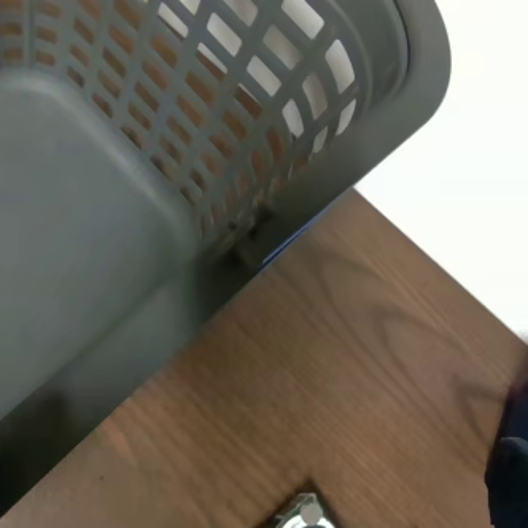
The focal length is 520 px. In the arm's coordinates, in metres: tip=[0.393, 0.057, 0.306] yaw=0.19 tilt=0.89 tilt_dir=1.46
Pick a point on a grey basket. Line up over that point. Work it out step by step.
Grey basket: pixel (10, 161)
Spot straight below the gripper: (75, 485)
Offset right in the picture ≈ -0.080 m
Offset up in the picture ≈ 0.226 m
Picture right, in the arm's axes = (cos(yaw), sin(yaw)) = (cos(0.19), sin(0.19)) = (0.982, 0.189)
Picture up, in the arm's axes = (-sin(yaw), cos(yaw)) = (-0.189, 0.982)
Move = offset right · picture right + offset up · picture up = -0.080 · (0.982, 0.189) + 0.226 · (-0.189, 0.982) = (-0.121, 0.207) m
Target = tip + move = (0.393, 0.057) + (-0.121, 0.207) = (0.272, 0.264) m
Distance to move = √((-0.121)² + 0.207²) = 0.240 m
Lined up before moving (within 0.02 m)? 0.240 ≥ 0.02, so no
